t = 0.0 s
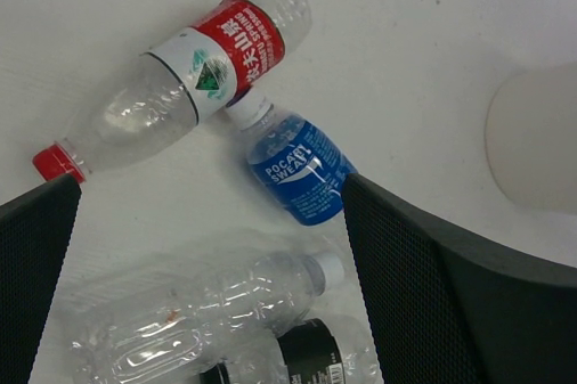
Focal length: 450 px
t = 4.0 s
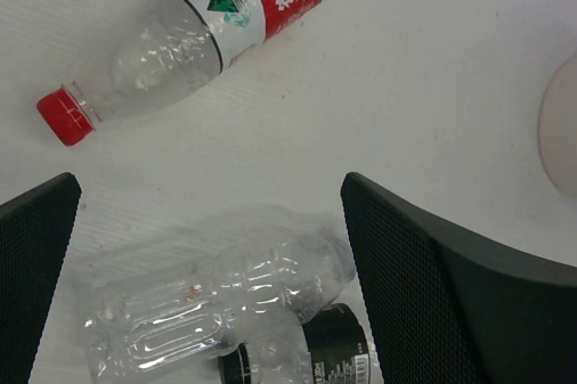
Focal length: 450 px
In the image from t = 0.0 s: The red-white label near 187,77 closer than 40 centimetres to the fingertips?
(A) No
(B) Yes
(B) Yes
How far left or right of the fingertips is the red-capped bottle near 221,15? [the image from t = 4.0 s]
0.5 centimetres to the right.
